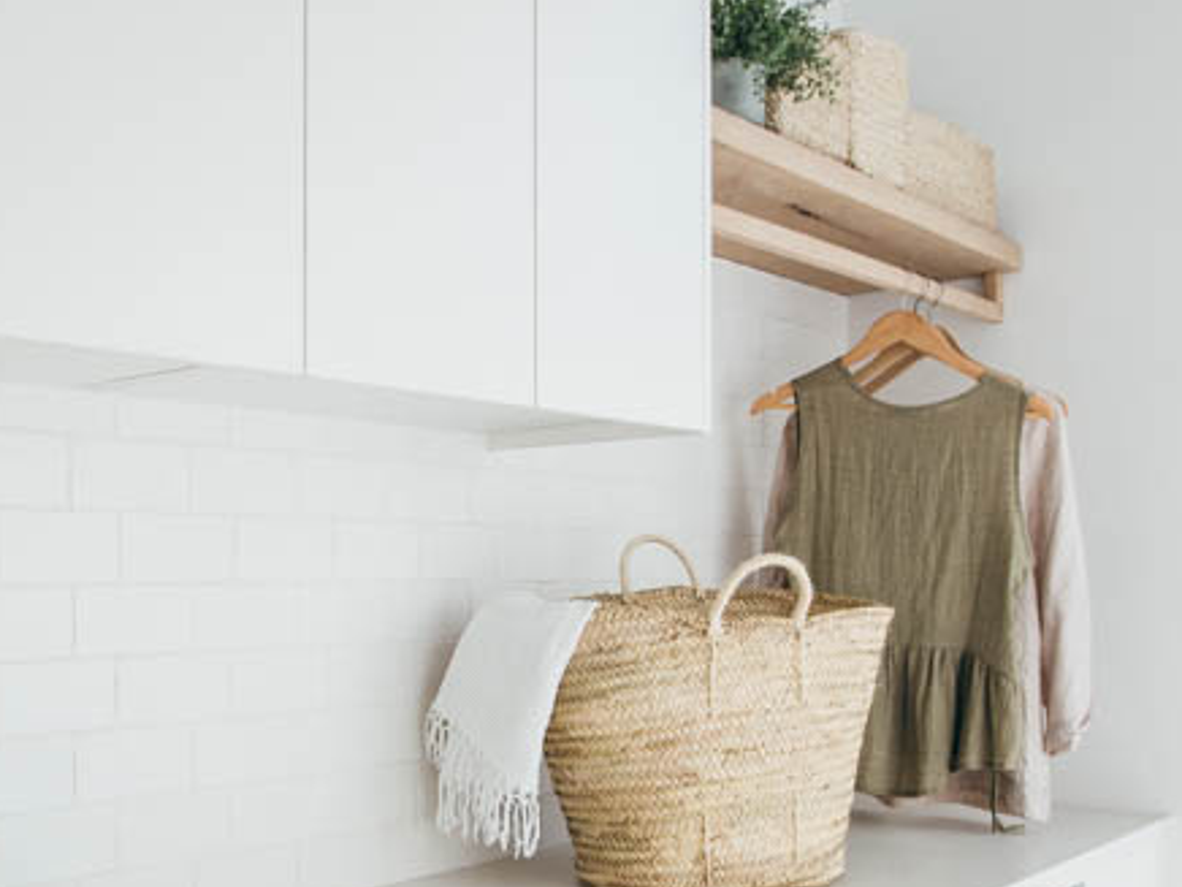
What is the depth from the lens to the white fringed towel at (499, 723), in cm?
180.2
